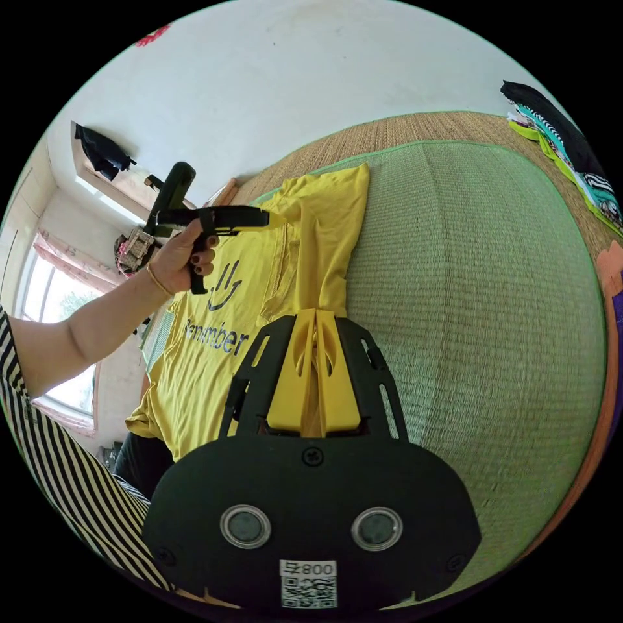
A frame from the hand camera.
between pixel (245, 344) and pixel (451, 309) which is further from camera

pixel (245, 344)

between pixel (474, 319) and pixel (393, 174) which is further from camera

pixel (393, 174)

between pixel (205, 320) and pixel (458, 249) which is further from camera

pixel (205, 320)

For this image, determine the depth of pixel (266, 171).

62.6 cm

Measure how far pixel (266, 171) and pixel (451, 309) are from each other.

86.2 cm

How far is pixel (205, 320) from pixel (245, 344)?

19.0 cm

